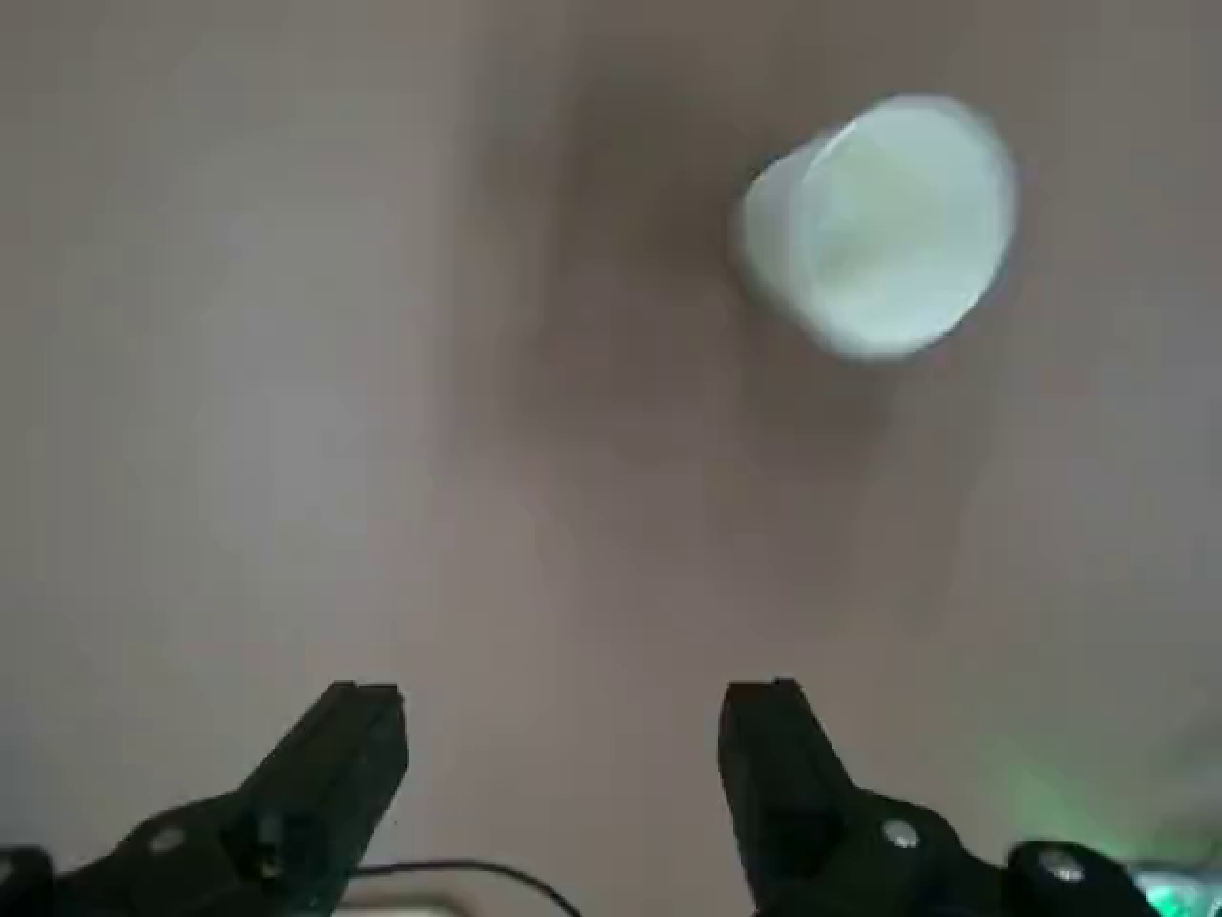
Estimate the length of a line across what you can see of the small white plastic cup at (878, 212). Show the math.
Actual size ≈ 7.8 cm
Edge pixels: (832, 132), (947, 333)
Apparent size = √((947 - 832)² + (333 - 132)²) = 232 px
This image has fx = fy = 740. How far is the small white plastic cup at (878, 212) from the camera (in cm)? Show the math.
Depth = focal length · actual size / apparent size = 740 · 7.8 / 232 = 24.9 cm
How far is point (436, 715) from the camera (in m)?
0.358
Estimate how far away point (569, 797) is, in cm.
38.8
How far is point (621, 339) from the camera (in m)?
0.317
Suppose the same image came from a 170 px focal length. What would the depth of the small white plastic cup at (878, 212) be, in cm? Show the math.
Depth = focal length · actual size / apparent size = 170 · 7.8 / 232 = 5.7 cm
